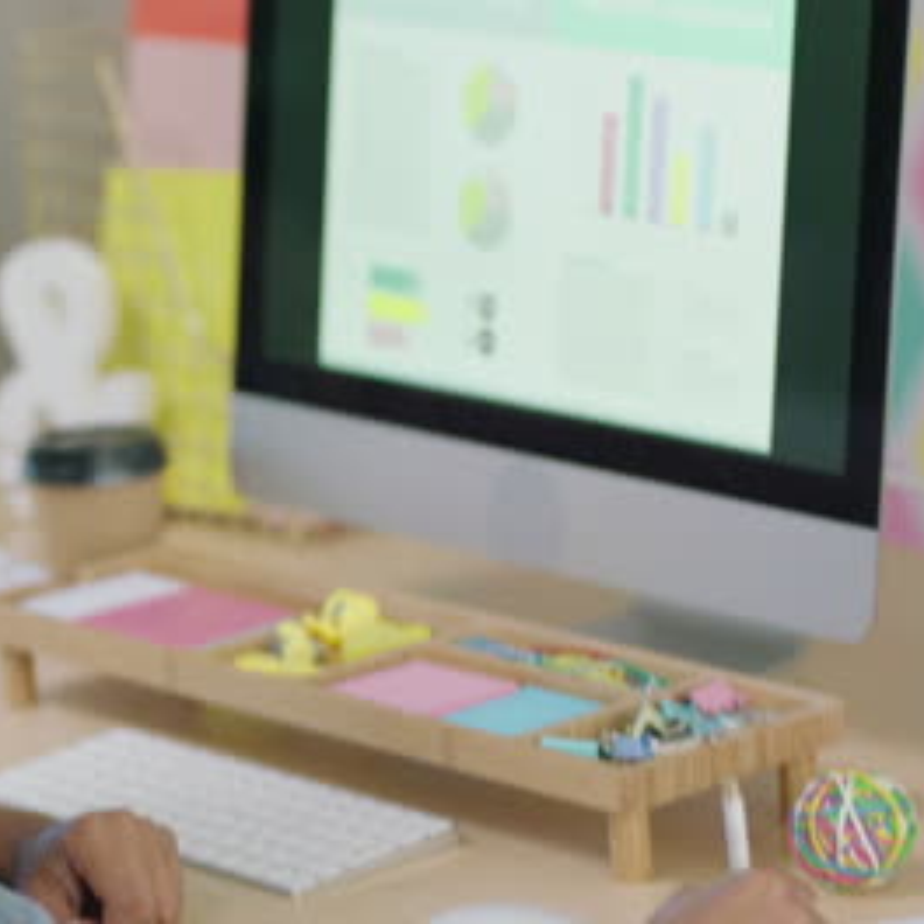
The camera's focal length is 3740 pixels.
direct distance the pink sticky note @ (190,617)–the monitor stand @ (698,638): 30 cm
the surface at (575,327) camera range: 214 cm
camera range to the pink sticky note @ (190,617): 222 cm
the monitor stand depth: 221 cm
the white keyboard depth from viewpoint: 204 cm
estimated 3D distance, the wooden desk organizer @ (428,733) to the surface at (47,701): 34 cm
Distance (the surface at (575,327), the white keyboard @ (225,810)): 35 cm
